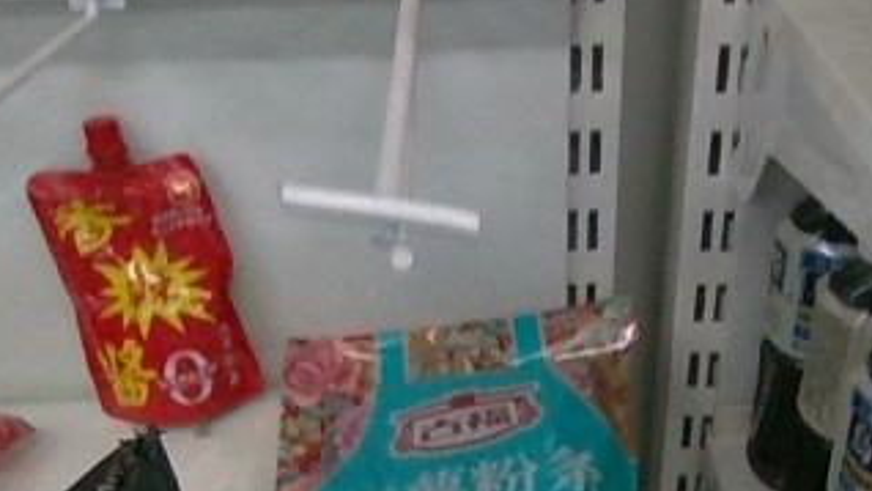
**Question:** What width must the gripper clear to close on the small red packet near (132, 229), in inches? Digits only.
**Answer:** 3

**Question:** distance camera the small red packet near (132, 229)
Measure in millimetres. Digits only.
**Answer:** 573

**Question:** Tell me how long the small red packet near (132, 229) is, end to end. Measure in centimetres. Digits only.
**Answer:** 17

